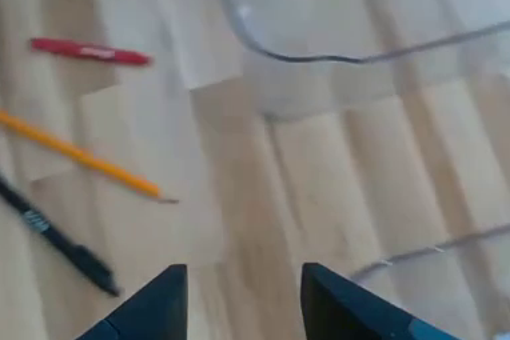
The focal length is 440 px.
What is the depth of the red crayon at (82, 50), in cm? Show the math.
Physical size ≈ 9.0 cm
Edge pixels: (30, 42), (150, 61)
Apparent size = √((150 - 30)² + (61 - 42)²) = 121 px
Depth = focal length · physical size / apparent size = 440 · 9.0 / 121 = 32.7 cm
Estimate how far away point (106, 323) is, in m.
0.073
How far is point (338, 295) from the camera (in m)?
0.086
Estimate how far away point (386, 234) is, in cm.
28.0
